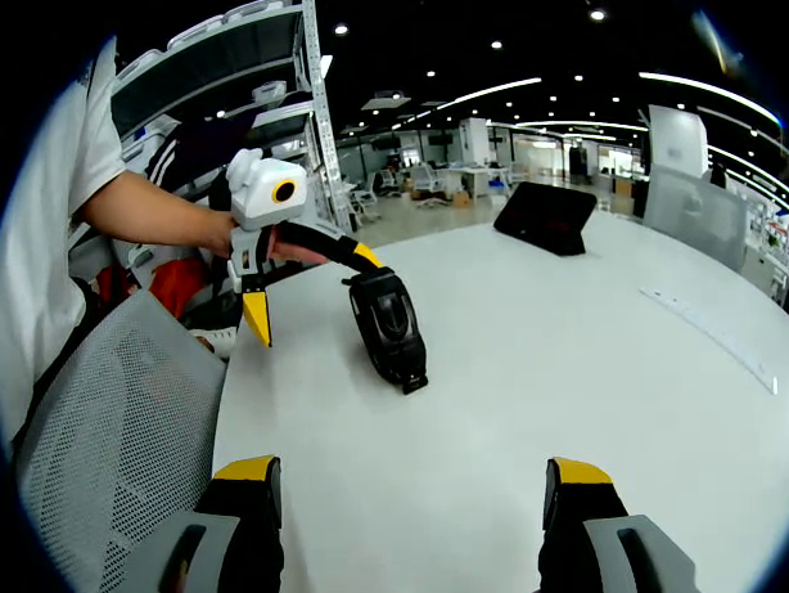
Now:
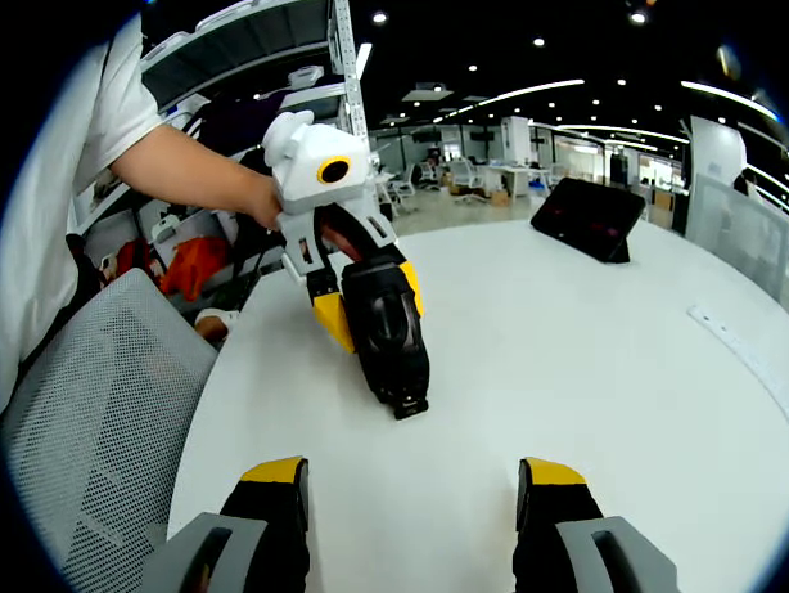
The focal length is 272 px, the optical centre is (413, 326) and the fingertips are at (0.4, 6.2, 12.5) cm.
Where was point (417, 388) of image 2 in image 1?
[418, 368]
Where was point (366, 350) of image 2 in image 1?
[377, 341]
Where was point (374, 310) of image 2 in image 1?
[383, 309]
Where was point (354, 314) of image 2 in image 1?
[366, 313]
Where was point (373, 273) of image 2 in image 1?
[378, 281]
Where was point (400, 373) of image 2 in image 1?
[403, 357]
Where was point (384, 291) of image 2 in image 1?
[390, 294]
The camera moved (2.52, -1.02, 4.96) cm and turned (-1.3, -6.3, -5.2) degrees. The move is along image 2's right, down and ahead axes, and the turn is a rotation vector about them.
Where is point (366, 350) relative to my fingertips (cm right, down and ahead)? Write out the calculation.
Match in image 1: (377, 341)
Lens distortion: small
Without the rotation = (377, 341) rotated by (1.3, 6.3, 5.2) degrees = (406, 333)
Disparity in x = 406 - 366 = 40 px
Pixels from centre = 406 - 413 = -7 px
Depth = (focal length · move right - pixels from centre · move ahead) / disparity = (272 · 2.52 - (-7) · 4.96) / 40 = (685.44 - (-34.72)) / 40 = 720.16 / 40 = 18.0 cm
Right of the camera = (x - centre x) · depth / focal length = (366 - 413) · 18.0 / 272 = -3.1 cm
Down from the camera = (y - centre y) · depth / focal length = (350 - 326) · 18.0 / 272 = 1.6 cm
From the fingertips = (right, down, depth) - fingertips = (-3.1, 1.6, 18.0) - (0.4, 6.2, 12.5) = (-3.5, -4.6, 5.5) cm
Between the fingers? no
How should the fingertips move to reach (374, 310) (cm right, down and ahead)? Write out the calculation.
Match in image 1: (383, 309)
Lens distortion: small
Without the rotation = (383, 309) rotated by (1.3, 6.3, 5.2) degrees = (415, 302)
Disparity in x = 415 - 374 = 41 px
Pixels from centre = 415 - 413 = 2 px
Depth = (focal length · move right - pixels from centre · move ahead) / disparity = (272 · 2.52 - 2 · 4.96) / 41 = (685.44 - 9.92) / 41 = 675.52 / 41 = 16.5 cm
Right of the camera = (x - centre x) · depth / focal length = (374 - 413) · 16.5 / 272 = -2.4 cm
Down from the camera = (y - centre y) · depth / focal length = (310 - 326) · 16.5 / 272 = -1.0 cm
From the fingertips = (right, down, depth) - fingertips = (-2.4, -1.0, 16.5) - (0.4, 6.2, 12.5) = (-2.8, -7.2, 4.0) cm
Between the fingers? no
